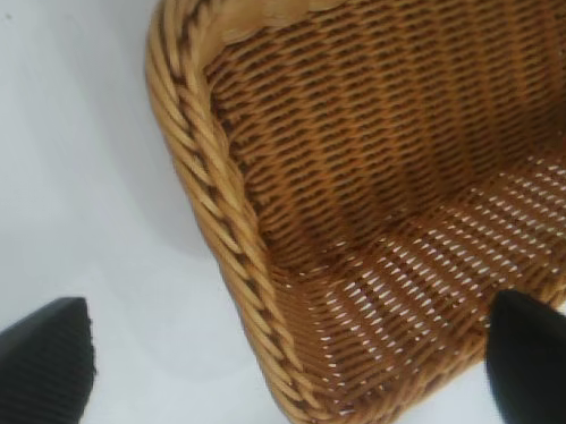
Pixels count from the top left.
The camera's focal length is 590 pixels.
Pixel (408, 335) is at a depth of 26.7cm.
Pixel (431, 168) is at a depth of 31.7cm.
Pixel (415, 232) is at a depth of 31.5cm.
